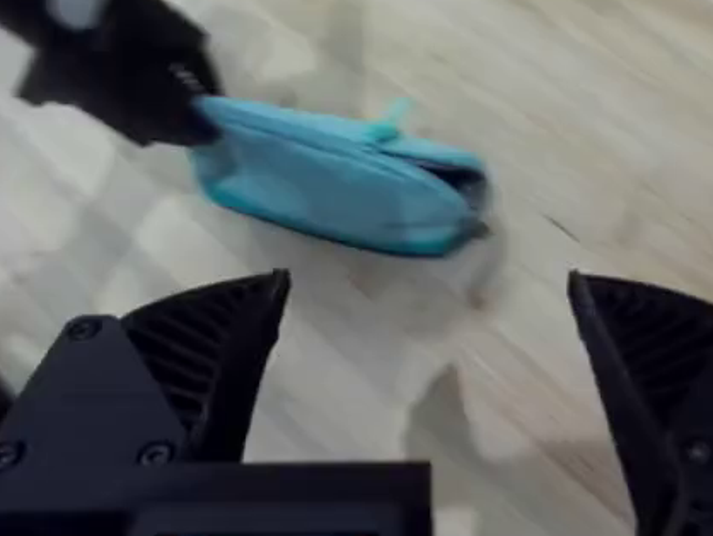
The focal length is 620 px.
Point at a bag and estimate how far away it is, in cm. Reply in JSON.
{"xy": [357, 183], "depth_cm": 42.5}
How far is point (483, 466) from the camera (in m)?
0.433
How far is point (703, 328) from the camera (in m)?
0.143
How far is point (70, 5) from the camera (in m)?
0.329
